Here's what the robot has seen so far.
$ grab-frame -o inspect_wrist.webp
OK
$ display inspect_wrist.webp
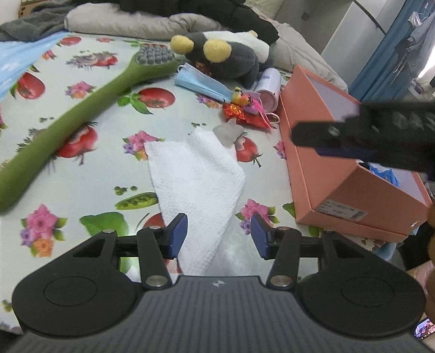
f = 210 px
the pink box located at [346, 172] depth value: 206 mm
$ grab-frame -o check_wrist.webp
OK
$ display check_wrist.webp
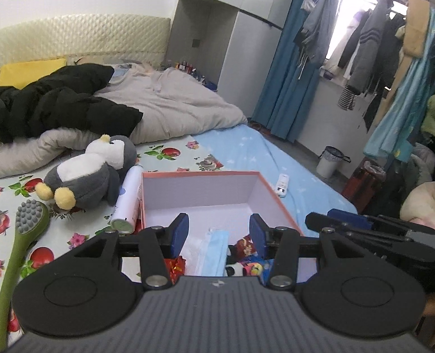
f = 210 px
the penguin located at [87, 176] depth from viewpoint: 418 mm
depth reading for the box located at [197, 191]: 539 mm
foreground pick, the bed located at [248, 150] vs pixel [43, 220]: pixel [43, 220]
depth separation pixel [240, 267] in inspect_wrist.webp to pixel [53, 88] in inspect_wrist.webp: 59 mm
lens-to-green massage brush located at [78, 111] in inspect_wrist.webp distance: 238 mm
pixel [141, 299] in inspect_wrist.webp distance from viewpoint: 50 mm
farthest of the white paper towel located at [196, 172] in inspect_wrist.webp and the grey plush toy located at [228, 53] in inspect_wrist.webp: the grey plush toy
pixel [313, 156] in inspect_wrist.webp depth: 281 mm
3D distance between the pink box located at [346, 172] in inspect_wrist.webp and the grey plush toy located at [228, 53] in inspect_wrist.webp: 316 mm
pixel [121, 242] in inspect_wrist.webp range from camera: 89 mm
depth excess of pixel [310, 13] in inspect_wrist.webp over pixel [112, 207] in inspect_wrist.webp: 1405 mm
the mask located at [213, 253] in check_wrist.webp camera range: 384 mm
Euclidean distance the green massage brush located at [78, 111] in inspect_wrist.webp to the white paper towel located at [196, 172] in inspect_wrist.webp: 191 mm
